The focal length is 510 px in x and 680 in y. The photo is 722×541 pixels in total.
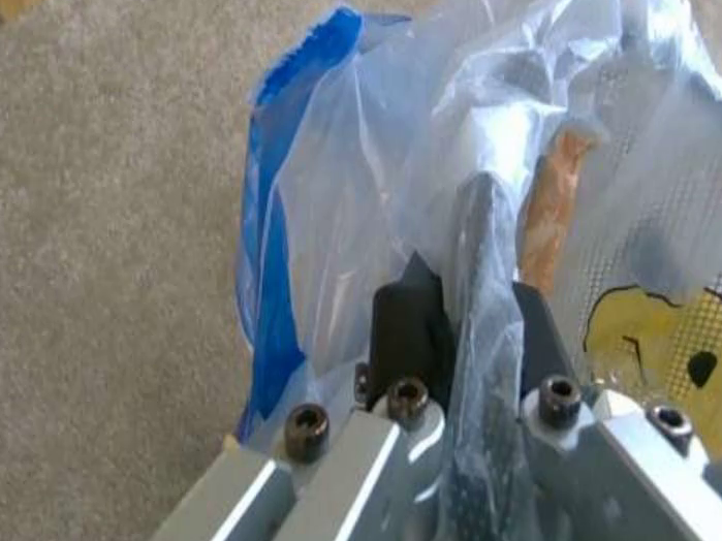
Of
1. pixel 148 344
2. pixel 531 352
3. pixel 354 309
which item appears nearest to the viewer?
pixel 531 352

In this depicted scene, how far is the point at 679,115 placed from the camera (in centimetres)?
19.7

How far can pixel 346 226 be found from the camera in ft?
0.56

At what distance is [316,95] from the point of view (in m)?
0.18

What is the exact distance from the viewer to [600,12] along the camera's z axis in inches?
6.67

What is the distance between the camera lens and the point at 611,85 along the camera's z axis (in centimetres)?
18.6

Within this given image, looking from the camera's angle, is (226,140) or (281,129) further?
(226,140)

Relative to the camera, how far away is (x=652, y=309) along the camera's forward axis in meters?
0.24

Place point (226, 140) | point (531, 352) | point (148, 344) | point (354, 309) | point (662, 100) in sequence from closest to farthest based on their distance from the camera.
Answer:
point (531, 352)
point (354, 309)
point (662, 100)
point (148, 344)
point (226, 140)

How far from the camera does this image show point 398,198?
15.3 cm

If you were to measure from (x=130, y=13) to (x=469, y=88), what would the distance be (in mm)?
497

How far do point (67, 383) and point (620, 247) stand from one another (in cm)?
41.3

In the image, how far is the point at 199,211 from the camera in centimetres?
50.6

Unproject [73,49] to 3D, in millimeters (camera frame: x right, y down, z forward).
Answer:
(-270, -157, 499)

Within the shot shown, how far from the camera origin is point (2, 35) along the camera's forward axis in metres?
0.47

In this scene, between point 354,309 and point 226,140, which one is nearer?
point 354,309

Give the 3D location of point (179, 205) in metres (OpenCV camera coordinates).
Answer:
(-0.173, -0.046, 0.499)

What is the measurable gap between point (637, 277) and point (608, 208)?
1.43 inches

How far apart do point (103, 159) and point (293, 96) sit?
0.35 m

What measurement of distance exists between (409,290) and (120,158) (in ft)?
1.44

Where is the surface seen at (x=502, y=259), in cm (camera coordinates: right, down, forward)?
(3.3, -0.2, 11.7)

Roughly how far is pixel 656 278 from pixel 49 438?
0.43 metres

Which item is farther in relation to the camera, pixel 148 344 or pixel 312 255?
pixel 148 344
